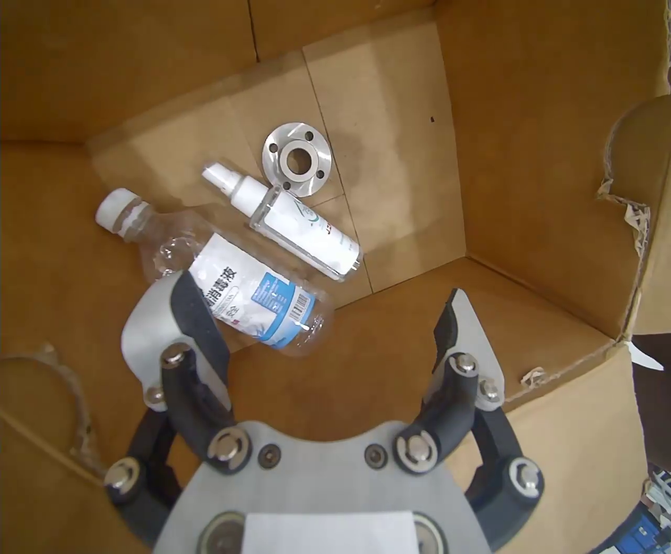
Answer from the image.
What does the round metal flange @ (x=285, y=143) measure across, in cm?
Roughly 5.6 centimetres
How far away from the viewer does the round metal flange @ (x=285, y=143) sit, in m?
Roughly 0.195 metres
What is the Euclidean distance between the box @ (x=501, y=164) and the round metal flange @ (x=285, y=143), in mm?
Roughly 168 millimetres
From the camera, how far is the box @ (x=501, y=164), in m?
Roughly 0.185 metres
